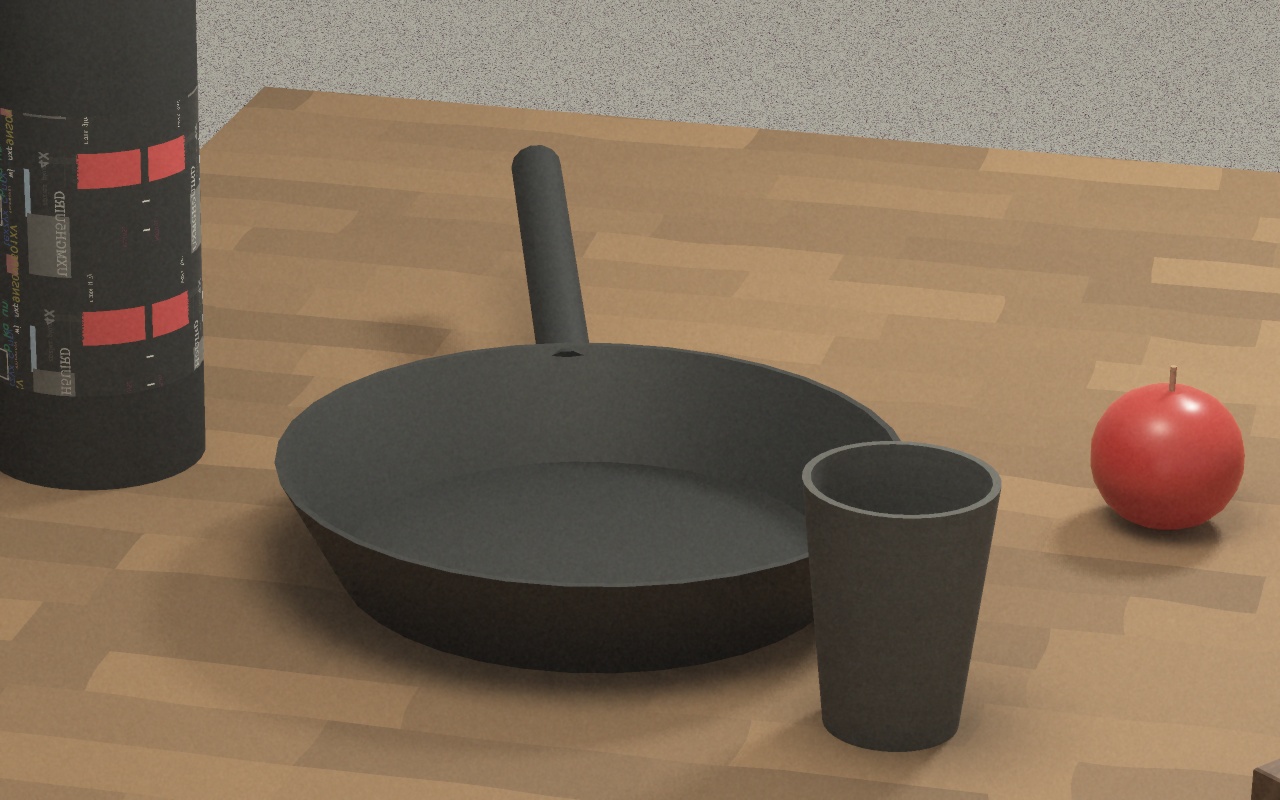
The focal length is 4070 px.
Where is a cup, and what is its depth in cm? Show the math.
Pixel: (896, 586)
Opposite edges: (902, 441), (902, 751)
Apparent span = 751 - 441 = 310 px
Physical span ≈ 10.9 cm
Depth = focal length × physical span / apparent span = 4070 × 10.9 / 310 = 143.1 cm
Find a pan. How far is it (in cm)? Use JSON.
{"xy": [570, 485], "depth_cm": 161.7}
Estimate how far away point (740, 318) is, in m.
1.81
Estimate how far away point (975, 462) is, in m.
1.42
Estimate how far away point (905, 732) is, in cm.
140.9
